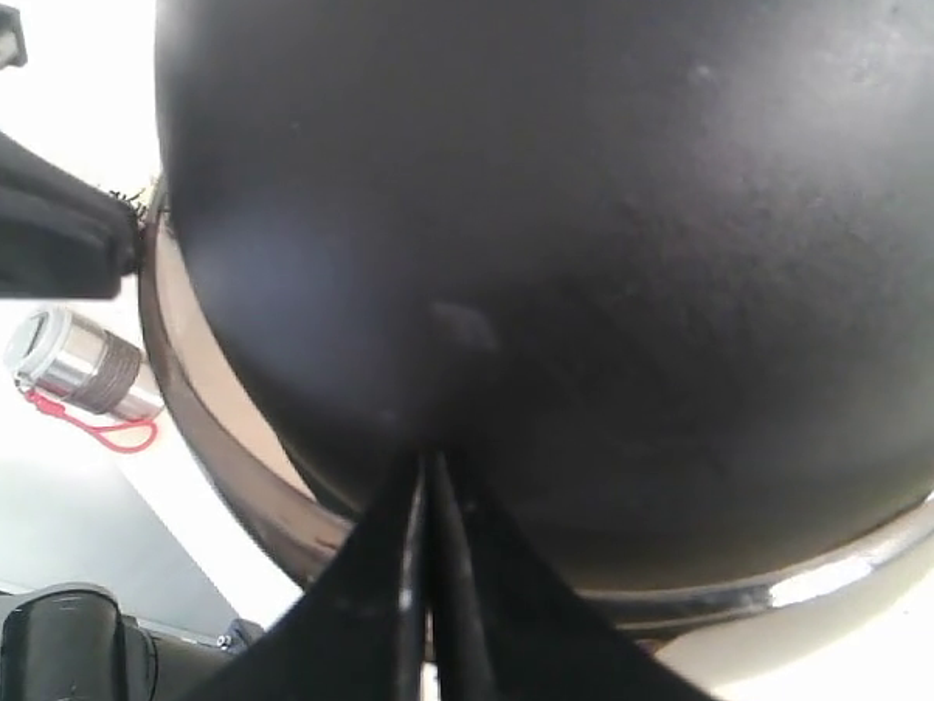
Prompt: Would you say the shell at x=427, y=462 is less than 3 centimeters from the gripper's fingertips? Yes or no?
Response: yes

